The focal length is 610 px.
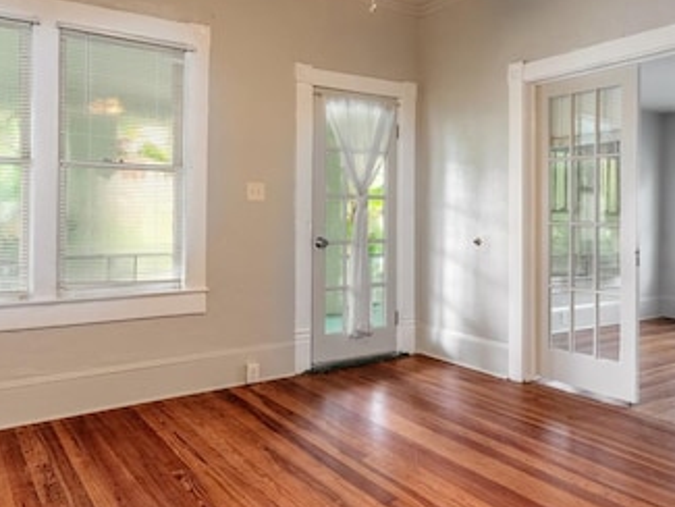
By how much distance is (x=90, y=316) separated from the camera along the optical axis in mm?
3849

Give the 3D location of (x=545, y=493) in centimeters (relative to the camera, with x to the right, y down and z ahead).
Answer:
(87, 99, 250)

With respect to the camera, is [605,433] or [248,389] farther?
[248,389]

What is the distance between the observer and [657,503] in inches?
92.7

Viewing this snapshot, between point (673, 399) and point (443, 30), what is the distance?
315cm

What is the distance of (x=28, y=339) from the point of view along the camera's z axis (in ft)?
12.2

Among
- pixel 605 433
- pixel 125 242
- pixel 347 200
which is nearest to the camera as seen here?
pixel 605 433

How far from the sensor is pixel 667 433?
3.08 metres

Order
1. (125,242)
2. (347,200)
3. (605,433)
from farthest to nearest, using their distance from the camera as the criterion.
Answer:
(347,200)
(125,242)
(605,433)

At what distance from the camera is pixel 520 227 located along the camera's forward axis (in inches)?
157

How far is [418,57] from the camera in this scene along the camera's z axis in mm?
4875

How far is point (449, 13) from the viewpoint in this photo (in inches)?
180

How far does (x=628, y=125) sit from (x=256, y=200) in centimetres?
249

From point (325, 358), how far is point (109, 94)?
7.52 feet

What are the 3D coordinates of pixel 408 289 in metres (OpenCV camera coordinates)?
(0.59, 0.29, 4.93)

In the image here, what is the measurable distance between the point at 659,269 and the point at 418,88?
167 inches

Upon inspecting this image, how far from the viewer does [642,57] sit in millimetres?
3196

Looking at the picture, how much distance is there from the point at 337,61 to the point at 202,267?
1806 mm

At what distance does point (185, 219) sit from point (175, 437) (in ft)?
4.54

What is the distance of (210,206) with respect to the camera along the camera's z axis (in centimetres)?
415

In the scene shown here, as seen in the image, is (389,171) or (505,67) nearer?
(505,67)

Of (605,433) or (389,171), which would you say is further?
(389,171)

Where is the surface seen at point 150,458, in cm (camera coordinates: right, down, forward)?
(-86, 96, 312)
